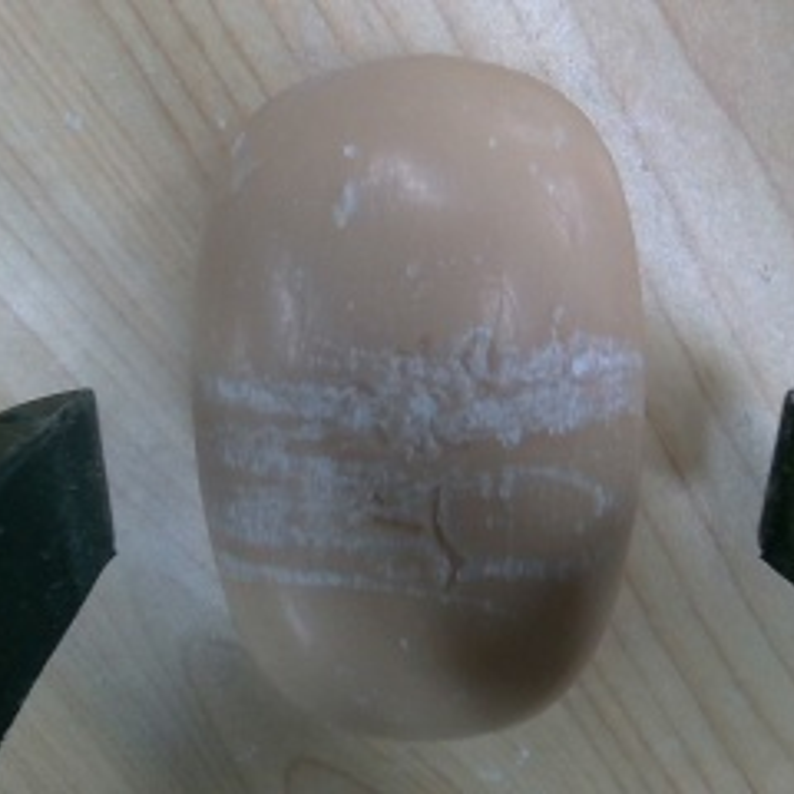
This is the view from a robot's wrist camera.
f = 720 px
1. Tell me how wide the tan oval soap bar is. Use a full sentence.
A gripper closing on the tan oval soap bar needs an opening of about 2.1 in.
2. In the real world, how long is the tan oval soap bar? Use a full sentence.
A ruler laid along the tan oval soap bar would read about 3.3 in.
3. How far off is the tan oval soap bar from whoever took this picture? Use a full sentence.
Looking through the camera, the tan oval soap bar is about 3.2 in away.
